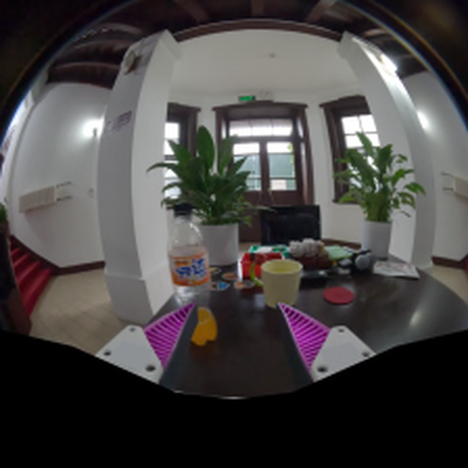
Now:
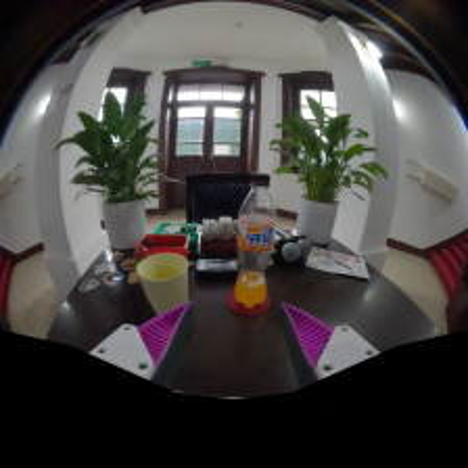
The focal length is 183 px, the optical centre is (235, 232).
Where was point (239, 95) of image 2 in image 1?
[287, 128]
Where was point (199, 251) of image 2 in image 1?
hidden
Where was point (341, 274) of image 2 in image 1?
[398, 276]
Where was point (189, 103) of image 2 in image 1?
[242, 139]
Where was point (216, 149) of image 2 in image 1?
[273, 184]
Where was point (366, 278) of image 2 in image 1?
[417, 278]
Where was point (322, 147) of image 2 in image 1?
[374, 175]
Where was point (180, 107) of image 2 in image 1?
[235, 143]
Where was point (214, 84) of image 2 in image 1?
[262, 119]
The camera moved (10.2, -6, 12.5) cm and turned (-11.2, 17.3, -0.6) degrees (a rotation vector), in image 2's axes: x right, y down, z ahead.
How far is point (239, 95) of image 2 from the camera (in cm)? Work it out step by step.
Same point in image 1: (287, 128)
Lens distortion: too large to triangulate
Depth ≈ 295.6 cm
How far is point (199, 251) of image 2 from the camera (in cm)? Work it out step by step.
Same point in image 1: hidden, so can't triangulate
Depth ≈ 54.2 cm
